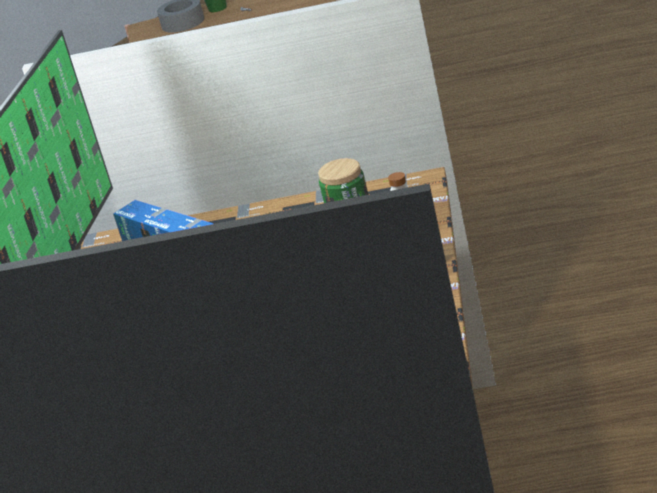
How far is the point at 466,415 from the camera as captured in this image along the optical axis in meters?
2.257

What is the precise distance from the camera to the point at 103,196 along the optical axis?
9.905 feet

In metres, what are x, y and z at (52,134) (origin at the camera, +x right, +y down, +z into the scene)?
(-0.495, -0.201, 2.819)

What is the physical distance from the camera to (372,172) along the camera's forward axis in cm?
333.0

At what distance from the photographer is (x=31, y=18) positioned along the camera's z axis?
5688 mm

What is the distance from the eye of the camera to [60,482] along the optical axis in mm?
2325

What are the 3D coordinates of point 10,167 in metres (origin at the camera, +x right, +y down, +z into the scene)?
(-0.535, -0.133, 2.639)

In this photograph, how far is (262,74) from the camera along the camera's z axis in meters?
3.218

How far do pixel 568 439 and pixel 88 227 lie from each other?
45.40 inches

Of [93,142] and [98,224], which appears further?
[98,224]

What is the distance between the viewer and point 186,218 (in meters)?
2.748

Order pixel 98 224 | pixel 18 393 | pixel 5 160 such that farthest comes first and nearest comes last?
pixel 98 224, pixel 5 160, pixel 18 393

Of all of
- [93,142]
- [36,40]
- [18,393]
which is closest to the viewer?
[18,393]

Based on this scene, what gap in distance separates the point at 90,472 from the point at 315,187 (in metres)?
1.176

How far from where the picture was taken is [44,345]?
2.203m

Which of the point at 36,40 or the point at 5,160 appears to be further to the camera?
the point at 36,40

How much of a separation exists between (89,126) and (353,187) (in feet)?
1.733

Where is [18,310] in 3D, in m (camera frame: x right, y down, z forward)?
(-0.429, 0.088, 2.174)

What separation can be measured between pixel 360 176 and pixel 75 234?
53.1 cm

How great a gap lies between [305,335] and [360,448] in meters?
0.211

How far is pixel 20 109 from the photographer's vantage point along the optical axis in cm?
270.1

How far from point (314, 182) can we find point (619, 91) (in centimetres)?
171.2
